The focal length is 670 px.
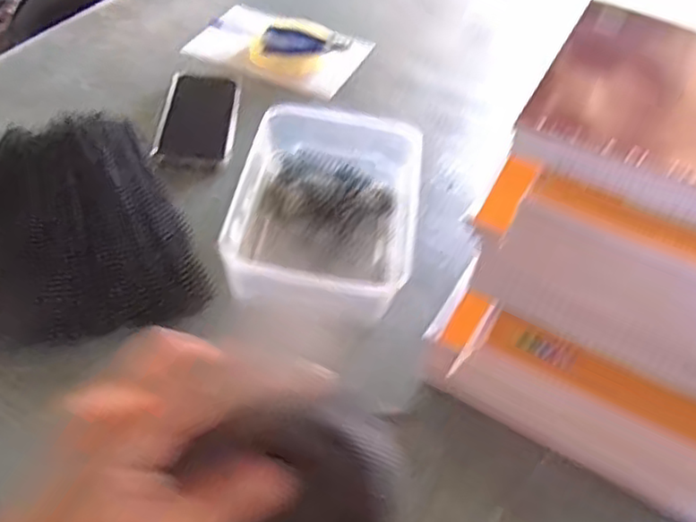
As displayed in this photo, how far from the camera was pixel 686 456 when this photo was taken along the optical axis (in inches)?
16.99

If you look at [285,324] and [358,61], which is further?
[358,61]

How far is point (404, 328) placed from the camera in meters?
0.599

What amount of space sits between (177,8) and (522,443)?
30.29 inches

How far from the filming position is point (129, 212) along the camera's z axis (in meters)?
0.621

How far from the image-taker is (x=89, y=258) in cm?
59.6

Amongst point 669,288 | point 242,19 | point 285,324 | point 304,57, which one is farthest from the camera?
point 242,19

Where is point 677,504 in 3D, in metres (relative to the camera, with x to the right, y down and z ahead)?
(0.213, 0.159, 0.451)

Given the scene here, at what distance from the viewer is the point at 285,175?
27.51 inches

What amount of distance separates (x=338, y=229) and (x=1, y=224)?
32.2 cm

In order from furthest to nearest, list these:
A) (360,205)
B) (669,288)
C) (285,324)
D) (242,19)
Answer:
(242,19) > (360,205) > (285,324) > (669,288)

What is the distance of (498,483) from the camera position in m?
0.496

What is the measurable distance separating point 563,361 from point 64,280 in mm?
419

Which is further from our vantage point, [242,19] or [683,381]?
[242,19]

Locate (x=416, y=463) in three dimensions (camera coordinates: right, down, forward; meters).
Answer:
(0.048, 0.148, 0.490)

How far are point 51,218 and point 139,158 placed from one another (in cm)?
11.3

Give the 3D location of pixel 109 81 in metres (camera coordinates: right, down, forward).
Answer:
(-0.302, -0.227, 0.825)

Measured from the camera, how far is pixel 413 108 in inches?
34.22

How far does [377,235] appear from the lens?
25.66 inches

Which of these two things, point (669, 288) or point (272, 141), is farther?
point (272, 141)

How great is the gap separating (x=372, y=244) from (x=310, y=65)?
1.054ft

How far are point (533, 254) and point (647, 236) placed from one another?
0.059 meters

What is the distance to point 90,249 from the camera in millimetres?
600
